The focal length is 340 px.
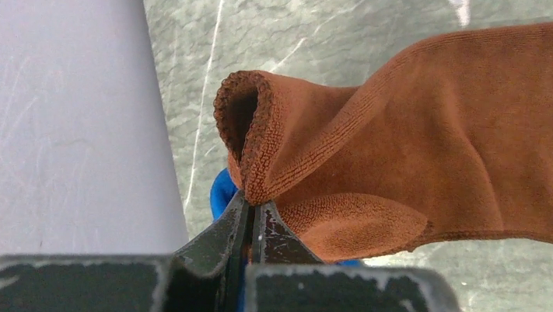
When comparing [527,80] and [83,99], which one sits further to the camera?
[83,99]

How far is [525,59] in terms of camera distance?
0.23 metres

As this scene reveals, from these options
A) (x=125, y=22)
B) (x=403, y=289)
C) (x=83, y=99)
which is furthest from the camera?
(x=125, y=22)

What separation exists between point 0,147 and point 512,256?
392mm

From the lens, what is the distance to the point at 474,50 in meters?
0.23

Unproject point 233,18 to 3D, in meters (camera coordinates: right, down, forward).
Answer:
(-0.038, -0.124, 0.300)

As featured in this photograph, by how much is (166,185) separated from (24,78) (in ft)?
0.56

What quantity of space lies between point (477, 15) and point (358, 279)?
26.8cm

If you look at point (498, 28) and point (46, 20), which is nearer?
point (498, 28)

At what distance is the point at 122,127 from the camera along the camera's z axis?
0.33 meters

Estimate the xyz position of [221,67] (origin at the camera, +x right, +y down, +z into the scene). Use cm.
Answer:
(-5.2, -8.4, 31.6)

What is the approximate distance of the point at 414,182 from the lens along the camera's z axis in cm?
25.1

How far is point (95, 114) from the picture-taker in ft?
1.00

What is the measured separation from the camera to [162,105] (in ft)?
1.15

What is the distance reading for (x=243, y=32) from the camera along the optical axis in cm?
30.1

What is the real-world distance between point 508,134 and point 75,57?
0.35 m

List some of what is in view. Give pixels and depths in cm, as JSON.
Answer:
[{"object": "rust-brown towel", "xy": [439, 141], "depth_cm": 24.6}]

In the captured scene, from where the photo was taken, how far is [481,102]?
238mm
